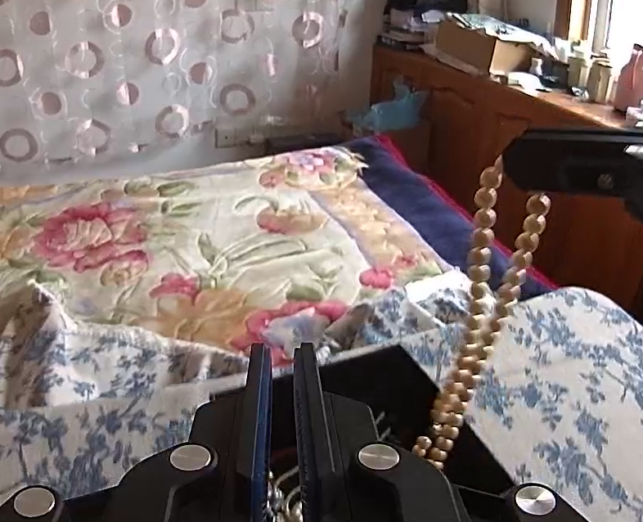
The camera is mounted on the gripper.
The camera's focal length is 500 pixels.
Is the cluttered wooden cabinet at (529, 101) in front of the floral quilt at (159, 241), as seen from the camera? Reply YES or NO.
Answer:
NO
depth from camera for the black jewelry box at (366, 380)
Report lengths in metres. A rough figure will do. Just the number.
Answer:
0.31
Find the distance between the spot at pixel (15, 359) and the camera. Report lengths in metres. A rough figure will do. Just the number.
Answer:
0.67
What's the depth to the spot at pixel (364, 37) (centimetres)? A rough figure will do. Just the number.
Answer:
213
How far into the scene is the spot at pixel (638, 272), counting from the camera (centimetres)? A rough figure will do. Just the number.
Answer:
124
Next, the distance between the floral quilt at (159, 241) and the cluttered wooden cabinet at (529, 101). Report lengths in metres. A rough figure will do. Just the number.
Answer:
1.22
